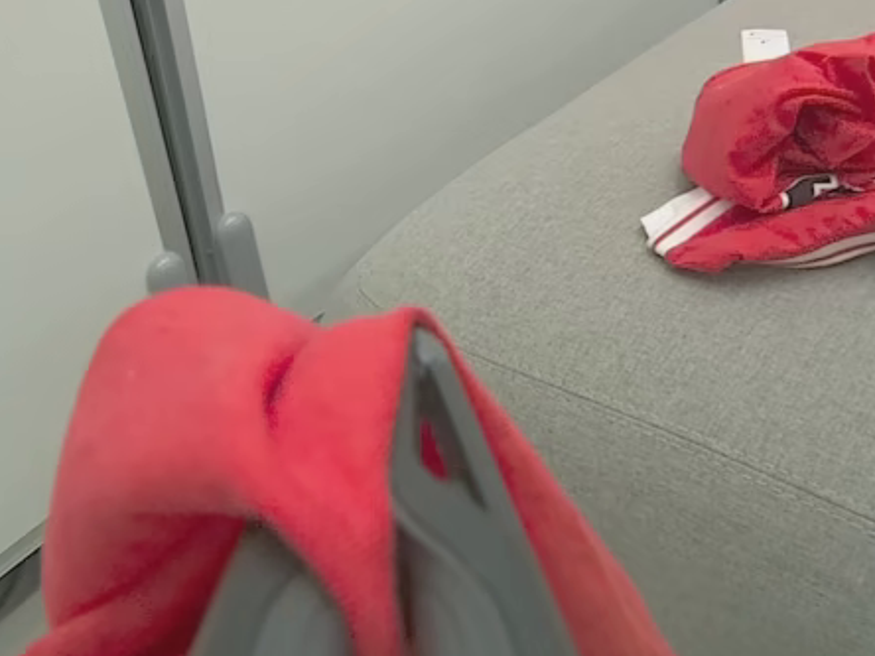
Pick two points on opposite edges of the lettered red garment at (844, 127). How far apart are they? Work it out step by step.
Actual size ≈ 10.1 cm
Endpoints: (826, 44), (871, 248)
Apparent size = sqrt((871 - 826)^2 + (248 - 44)^2) = 209 px
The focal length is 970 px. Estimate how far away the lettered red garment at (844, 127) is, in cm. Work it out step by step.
Distance = focal length * actual size / apparent size = 970 * 10.1 / 209 = 46.9 cm
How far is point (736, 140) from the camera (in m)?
0.47
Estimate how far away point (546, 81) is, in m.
1.20
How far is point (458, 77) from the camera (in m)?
1.05
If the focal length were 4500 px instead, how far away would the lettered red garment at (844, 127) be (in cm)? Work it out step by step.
Distance = focal length * actual size / apparent size = 4500 * 10.1 / 209 = 217.5 cm
